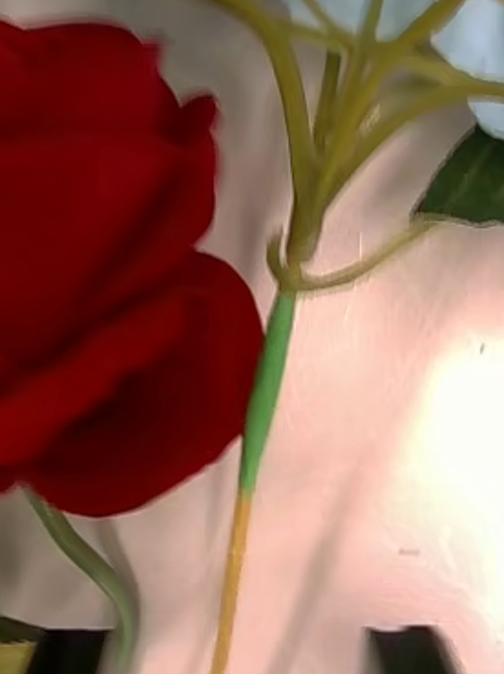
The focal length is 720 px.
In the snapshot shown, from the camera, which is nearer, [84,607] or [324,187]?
[324,187]

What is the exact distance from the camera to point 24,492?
0.155m

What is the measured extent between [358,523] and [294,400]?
0.027 meters

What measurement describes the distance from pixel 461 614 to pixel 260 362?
62mm

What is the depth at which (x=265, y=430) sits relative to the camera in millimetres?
135

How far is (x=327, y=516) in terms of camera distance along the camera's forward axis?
5.57 inches

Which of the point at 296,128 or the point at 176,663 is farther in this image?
the point at 176,663

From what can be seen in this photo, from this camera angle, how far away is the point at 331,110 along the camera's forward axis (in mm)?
122

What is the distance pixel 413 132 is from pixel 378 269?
0.080ft

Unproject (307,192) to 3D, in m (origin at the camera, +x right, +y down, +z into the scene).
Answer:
(0.010, -0.026, 0.126)

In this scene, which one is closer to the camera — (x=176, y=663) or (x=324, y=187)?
(x=324, y=187)

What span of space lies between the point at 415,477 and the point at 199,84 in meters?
0.083

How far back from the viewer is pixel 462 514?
0.136 metres

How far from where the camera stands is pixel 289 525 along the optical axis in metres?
0.144

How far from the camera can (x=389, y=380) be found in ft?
0.437

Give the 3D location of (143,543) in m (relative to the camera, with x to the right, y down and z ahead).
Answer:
(-0.023, 0.043, 0.151)

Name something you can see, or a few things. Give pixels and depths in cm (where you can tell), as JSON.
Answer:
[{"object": "tan stem", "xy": [234, 565], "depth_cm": 14.7}, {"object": "thin green stem", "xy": [123, 656]}]

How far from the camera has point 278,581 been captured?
0.147 meters
